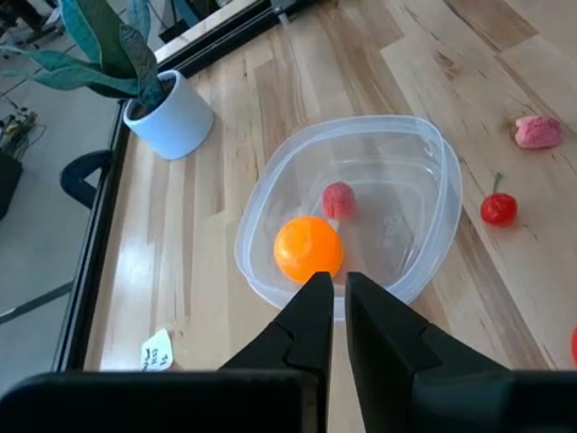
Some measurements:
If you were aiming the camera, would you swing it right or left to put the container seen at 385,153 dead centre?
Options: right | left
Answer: right
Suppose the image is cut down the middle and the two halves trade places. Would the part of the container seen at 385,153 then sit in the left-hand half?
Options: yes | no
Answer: yes
